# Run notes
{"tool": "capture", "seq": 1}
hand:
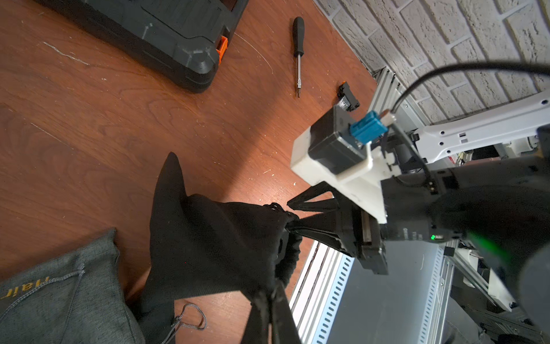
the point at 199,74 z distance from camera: 29.7 cm
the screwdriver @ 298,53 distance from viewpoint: 46.1 cm
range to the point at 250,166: 38.9 cm
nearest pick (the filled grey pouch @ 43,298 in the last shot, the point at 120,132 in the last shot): the filled grey pouch @ 43,298 in the last shot
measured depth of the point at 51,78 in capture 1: 26.8 cm
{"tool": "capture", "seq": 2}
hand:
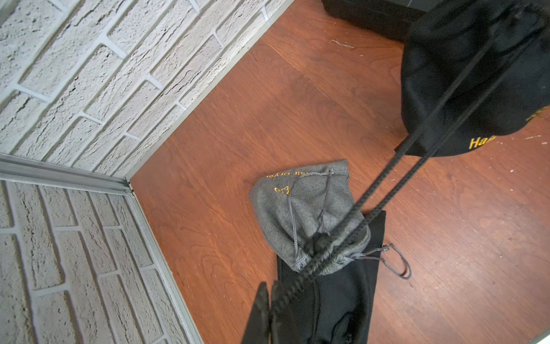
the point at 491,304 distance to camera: 28.2 cm
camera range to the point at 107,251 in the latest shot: 41.4 cm
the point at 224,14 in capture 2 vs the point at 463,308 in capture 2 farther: the point at 224,14 in capture 2
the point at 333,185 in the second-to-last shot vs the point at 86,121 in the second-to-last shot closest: the point at 333,185 in the second-to-last shot
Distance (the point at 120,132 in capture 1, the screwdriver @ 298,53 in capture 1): 39.2 cm
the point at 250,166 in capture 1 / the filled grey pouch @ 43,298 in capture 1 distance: 30.5 cm
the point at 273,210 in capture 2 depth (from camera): 29.5 cm
